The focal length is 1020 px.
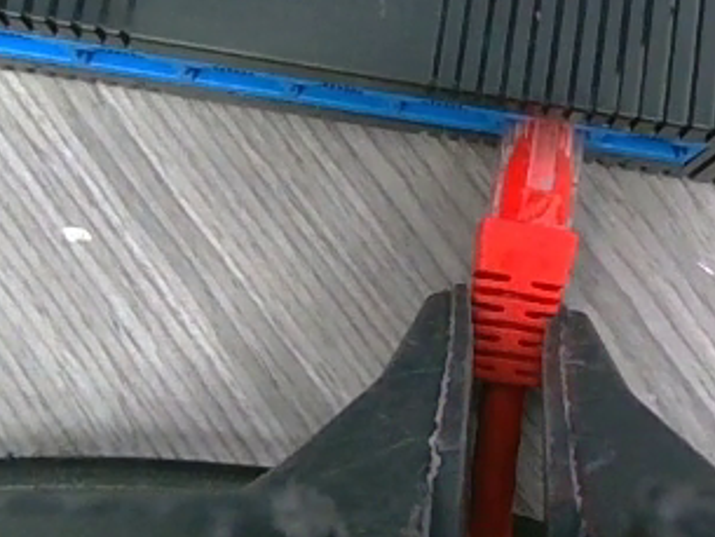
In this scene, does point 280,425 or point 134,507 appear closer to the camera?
point 134,507

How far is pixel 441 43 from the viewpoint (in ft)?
0.427

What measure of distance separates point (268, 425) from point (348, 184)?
0.123 feet

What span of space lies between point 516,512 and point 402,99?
0.194 ft

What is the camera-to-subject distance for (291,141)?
6.18 inches

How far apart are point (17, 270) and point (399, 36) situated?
66 millimetres

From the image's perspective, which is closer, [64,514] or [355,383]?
[64,514]

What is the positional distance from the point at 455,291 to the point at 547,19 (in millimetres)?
41

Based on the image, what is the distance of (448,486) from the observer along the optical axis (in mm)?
93

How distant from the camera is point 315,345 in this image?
15.4 centimetres

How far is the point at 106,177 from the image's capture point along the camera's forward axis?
157 millimetres

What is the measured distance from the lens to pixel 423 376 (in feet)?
0.368

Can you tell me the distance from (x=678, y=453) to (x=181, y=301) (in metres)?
0.087

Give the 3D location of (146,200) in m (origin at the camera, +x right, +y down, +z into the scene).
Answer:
(-0.030, -0.010, 0.157)

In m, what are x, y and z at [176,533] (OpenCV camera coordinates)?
(-0.006, 0.009, 0.037)

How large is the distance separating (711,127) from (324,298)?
0.062 meters

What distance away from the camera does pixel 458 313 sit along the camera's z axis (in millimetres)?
139

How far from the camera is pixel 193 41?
0.430 ft

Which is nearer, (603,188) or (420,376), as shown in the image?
(420,376)

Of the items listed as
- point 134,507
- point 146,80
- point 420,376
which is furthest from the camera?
point 146,80

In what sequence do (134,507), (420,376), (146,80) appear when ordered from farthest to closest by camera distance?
(146,80) → (420,376) → (134,507)

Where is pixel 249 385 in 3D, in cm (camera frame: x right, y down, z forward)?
(-1.5, 1.7, 15.3)

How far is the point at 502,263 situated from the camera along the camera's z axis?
0.130m
